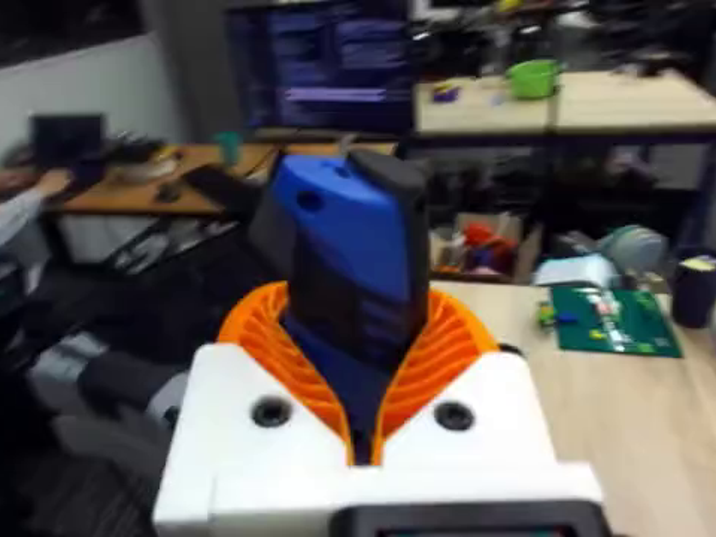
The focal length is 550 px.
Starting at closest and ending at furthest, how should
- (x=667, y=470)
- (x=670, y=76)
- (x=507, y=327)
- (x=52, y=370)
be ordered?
(x=52, y=370), (x=667, y=470), (x=507, y=327), (x=670, y=76)

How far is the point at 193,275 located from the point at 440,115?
135.1 cm

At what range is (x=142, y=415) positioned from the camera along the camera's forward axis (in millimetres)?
444

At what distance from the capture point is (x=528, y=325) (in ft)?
2.612

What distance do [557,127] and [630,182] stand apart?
1.498ft

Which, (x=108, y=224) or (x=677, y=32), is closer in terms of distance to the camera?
(x=108, y=224)

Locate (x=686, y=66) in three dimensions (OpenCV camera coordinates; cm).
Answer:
(248.7, -153.4, 416.4)

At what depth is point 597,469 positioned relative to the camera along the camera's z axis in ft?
1.914

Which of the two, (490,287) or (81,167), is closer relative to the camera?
(490,287)

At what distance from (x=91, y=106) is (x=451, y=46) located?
6.525 ft

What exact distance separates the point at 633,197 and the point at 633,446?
155.6 cm

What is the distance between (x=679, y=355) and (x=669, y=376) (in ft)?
0.153

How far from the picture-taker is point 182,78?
2.736 meters

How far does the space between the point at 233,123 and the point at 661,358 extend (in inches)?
95.40

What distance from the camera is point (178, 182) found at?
165.1 centimetres

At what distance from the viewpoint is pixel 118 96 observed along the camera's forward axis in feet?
8.101

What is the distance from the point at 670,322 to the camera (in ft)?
2.546

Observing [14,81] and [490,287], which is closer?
[490,287]

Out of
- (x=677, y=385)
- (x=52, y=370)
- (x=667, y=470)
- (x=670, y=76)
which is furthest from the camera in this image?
(x=670, y=76)

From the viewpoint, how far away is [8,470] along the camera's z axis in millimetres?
1660

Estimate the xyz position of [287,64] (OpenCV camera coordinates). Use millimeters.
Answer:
(-194, -555, 1472)

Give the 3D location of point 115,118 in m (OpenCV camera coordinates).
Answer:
(-1.112, -0.688, 2.464)

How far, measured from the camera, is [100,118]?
1713 millimetres
